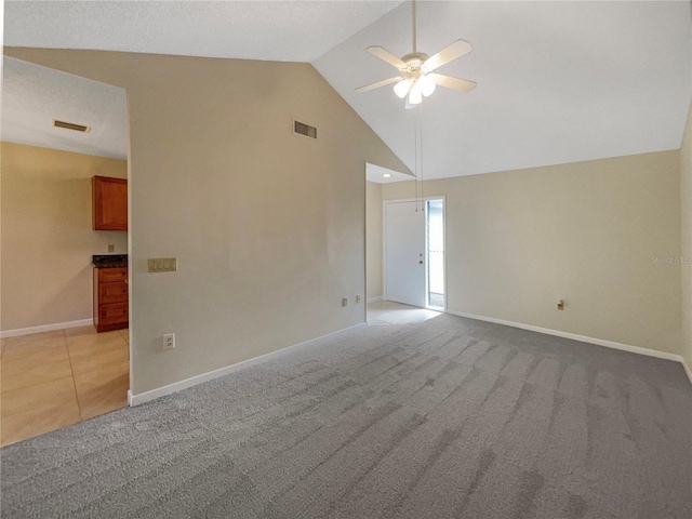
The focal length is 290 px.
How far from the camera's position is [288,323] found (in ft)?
11.5

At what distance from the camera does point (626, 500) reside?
1543 mm

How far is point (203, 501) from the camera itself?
154cm

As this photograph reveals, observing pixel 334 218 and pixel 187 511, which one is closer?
pixel 187 511

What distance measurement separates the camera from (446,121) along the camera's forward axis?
13.1 ft

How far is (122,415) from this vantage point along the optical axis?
229 cm

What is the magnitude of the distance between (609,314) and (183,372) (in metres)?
5.05

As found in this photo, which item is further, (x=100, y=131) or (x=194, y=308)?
(x=100, y=131)

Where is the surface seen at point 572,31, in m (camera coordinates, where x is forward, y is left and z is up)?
(2.47, -1.91, 1.92)

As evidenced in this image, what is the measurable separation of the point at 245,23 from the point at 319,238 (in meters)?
2.26

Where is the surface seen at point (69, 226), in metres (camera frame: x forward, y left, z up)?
(4.38, 4.13, 0.49)

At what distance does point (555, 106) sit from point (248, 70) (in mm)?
3359

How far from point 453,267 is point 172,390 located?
15.0 feet

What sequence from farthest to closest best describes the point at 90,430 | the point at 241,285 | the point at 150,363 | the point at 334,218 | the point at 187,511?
the point at 334,218 → the point at 241,285 → the point at 150,363 → the point at 90,430 → the point at 187,511

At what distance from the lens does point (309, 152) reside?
146 inches

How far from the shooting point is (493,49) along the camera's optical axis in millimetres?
2854

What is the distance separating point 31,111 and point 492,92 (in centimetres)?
474

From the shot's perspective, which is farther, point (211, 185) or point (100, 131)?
point (100, 131)

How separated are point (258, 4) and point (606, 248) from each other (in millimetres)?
4675

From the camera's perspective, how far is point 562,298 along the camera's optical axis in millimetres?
4191

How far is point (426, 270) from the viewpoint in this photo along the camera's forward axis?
5.83 meters

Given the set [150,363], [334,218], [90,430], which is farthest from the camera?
[334,218]

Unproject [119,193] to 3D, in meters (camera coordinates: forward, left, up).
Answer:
(4.50, 3.47, 1.02)
